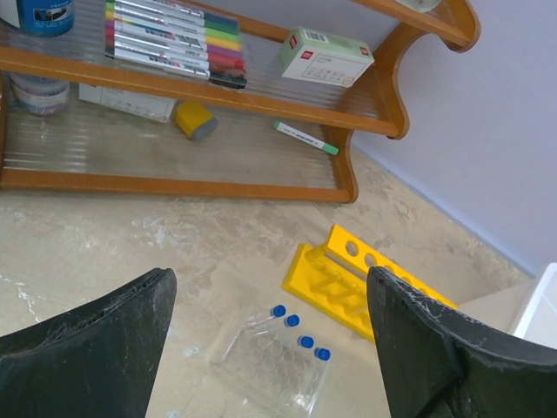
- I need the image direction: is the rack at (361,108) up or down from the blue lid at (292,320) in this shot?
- up
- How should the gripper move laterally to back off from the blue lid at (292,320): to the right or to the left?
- left
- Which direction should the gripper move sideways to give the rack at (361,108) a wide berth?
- left
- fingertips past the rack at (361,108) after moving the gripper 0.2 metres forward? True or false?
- false
